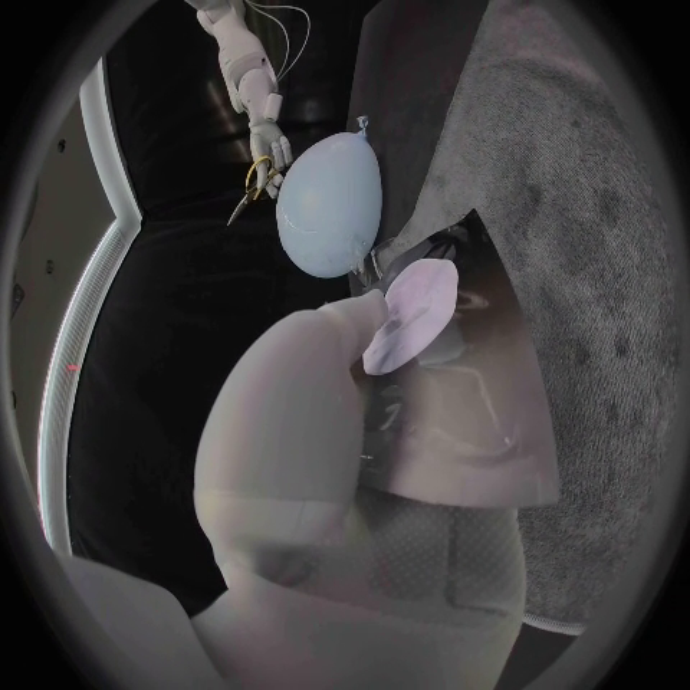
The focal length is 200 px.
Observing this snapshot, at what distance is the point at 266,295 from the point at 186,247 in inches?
26.73

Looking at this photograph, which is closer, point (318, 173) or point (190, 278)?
point (318, 173)

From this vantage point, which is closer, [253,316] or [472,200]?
[472,200]

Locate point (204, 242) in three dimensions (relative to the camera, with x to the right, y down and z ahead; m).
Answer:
(-0.852, -0.499, 0.916)

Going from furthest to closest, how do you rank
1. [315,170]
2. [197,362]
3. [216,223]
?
[216,223] → [197,362] → [315,170]

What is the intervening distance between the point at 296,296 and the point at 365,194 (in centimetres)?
66.0

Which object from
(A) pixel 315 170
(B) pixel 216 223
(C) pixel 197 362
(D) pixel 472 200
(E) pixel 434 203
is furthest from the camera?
(B) pixel 216 223

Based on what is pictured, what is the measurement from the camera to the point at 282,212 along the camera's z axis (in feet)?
0.902

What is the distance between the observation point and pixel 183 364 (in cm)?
67.4

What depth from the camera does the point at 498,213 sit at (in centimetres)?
10.2

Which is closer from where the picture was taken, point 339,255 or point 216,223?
point 339,255

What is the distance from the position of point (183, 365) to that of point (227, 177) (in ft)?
3.350

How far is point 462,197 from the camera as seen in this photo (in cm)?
13.2

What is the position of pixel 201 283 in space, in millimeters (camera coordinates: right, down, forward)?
(-750, -259, 820)

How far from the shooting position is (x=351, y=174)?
23.4 cm

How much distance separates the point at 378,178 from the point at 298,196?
0.409ft

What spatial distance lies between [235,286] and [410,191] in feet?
2.907

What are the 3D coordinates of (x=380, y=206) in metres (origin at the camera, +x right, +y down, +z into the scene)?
(0.051, -0.179, 0.277)

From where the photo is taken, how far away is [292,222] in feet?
0.885

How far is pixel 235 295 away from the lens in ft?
2.689

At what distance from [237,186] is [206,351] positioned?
0.946m

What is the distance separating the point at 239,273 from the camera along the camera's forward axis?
864mm

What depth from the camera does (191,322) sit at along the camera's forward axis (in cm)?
74.4
